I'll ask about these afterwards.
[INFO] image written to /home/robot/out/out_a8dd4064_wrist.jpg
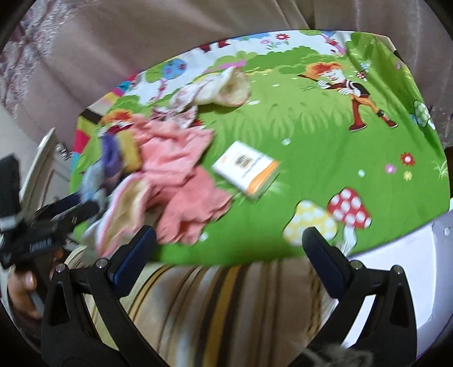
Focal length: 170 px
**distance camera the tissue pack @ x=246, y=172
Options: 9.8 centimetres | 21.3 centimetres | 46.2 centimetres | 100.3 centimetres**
21.3 centimetres

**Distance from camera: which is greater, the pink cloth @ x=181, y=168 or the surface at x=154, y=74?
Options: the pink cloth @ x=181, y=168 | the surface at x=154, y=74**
the surface at x=154, y=74

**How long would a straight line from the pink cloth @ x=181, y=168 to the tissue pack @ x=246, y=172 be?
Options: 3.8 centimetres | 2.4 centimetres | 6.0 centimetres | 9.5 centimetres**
9.5 centimetres

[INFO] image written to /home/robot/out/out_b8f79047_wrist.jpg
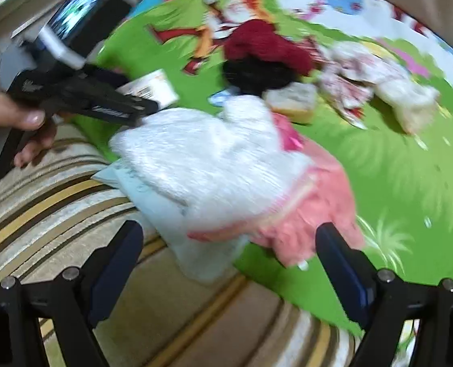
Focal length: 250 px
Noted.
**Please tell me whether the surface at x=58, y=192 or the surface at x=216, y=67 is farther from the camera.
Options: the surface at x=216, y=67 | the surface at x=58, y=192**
the surface at x=216, y=67

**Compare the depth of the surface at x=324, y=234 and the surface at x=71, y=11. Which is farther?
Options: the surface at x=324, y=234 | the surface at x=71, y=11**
the surface at x=71, y=11

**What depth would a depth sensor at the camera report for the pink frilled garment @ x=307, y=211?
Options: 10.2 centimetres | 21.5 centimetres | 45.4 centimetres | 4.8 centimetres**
21.5 centimetres

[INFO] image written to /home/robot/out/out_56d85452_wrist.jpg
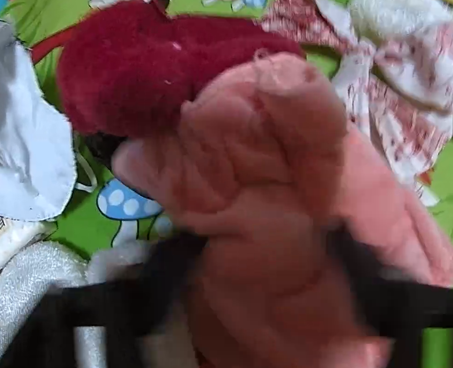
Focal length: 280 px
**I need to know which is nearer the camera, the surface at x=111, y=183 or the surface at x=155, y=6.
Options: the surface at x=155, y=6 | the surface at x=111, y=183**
the surface at x=155, y=6

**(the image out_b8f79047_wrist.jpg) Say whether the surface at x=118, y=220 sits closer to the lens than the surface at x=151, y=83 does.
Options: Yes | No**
Yes

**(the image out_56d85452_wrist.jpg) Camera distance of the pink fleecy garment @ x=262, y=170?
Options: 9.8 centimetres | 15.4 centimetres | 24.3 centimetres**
9.8 centimetres

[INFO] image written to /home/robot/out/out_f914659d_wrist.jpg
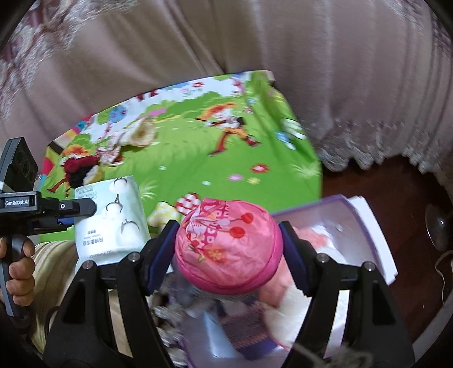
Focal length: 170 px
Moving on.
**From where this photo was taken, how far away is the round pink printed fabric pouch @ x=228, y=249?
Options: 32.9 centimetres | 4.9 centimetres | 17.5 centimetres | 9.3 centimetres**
9.3 centimetres

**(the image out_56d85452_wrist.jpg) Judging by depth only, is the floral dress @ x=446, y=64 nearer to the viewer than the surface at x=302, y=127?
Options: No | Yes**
No

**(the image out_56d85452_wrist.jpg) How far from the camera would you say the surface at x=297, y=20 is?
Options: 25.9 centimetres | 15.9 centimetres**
15.9 centimetres

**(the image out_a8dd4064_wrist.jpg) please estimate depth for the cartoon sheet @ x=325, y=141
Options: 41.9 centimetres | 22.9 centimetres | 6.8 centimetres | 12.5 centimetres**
22.9 centimetres

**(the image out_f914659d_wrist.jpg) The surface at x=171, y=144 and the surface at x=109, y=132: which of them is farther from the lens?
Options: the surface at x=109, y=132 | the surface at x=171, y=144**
the surface at x=109, y=132

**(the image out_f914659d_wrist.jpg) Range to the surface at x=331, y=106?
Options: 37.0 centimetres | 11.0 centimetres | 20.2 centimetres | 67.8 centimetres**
67.8 centimetres

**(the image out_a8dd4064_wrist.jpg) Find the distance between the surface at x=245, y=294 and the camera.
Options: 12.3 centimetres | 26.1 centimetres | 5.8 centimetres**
12.3 centimetres

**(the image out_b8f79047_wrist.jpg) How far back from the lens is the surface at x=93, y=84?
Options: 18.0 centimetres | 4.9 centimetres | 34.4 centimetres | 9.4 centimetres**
18.0 centimetres

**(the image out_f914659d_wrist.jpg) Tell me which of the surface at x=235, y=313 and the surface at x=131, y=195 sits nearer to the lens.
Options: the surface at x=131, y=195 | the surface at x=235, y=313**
the surface at x=131, y=195

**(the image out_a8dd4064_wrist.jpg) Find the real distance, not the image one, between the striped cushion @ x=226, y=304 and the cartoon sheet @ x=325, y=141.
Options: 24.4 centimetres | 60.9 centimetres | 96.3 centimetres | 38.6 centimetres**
24.4 centimetres

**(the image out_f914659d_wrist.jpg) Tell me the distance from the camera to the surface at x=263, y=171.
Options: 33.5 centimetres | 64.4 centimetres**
33.5 centimetres

